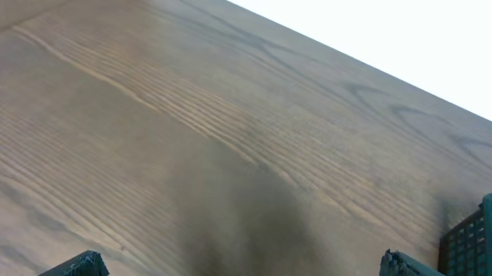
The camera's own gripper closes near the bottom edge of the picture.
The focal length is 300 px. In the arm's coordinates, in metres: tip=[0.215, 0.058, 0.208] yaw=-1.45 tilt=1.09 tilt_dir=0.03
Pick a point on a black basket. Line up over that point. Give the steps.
Black basket: pixel (484, 256)
Going straight down, the gripper lands: below the picture
Offset right in the picture ≈ 0.278 m
Offset up in the picture ≈ 0.072 m
Picture right, in the arm's axes = (cos(yaw), sin(yaw)) = (cos(-1.45), sin(-1.45)) = (0.121, -0.993)
Picture up, in the arm's axes = (-sin(yaw), cos(yaw)) = (0.993, 0.121)
Move = offset right × picture right + offset up × picture up = 0.278 × (0.121, -0.993) + 0.072 × (0.993, 0.121) = (0.105, -0.267) m
Goal = tip + move = (0.215, 0.058) + (0.105, -0.267) = (0.320, -0.209) m
Length of the move = √(0.105² + (-0.267)²) = 0.287 m
Lined up before moving (within 0.02 m)? 0.287 ≥ 0.02, so no
